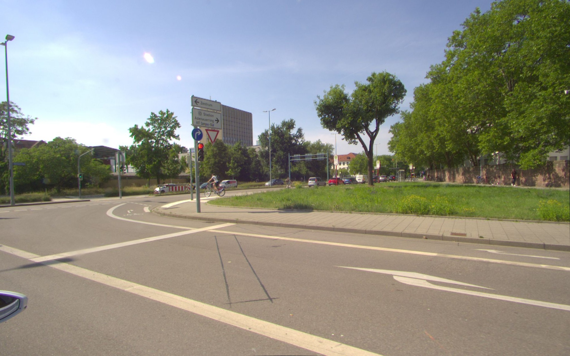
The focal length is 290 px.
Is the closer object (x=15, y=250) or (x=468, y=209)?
(x=15, y=250)

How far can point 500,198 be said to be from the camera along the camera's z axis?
50.3 feet

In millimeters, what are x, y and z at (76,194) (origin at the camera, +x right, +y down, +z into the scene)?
(-30508, 1514, 42641)

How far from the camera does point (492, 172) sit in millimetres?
35712

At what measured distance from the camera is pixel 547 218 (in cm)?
870

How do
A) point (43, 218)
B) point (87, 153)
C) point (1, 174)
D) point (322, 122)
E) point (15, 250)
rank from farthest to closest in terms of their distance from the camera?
point (1, 174)
point (87, 153)
point (322, 122)
point (43, 218)
point (15, 250)

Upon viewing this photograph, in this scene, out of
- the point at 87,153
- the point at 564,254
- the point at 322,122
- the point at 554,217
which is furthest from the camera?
the point at 87,153

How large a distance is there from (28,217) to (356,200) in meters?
15.1

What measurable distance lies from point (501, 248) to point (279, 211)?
26.9 feet

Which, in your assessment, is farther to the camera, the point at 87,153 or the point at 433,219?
the point at 87,153

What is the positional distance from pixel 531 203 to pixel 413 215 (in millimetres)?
6445

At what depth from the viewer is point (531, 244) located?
6.60 metres

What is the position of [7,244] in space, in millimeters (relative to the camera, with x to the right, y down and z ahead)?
(-7088, 1504, 7428)

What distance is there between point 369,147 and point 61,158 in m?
39.8

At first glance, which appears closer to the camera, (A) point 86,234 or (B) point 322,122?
(A) point 86,234

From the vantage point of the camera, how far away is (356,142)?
27314 mm

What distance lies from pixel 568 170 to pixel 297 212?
1079 inches

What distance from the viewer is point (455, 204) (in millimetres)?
11031

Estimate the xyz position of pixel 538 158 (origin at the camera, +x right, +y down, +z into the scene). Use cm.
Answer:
(2272, -215, 2619)

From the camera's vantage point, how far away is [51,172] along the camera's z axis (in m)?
39.1

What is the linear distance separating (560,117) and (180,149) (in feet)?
174

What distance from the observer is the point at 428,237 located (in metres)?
7.67

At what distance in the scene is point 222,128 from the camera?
1449 centimetres
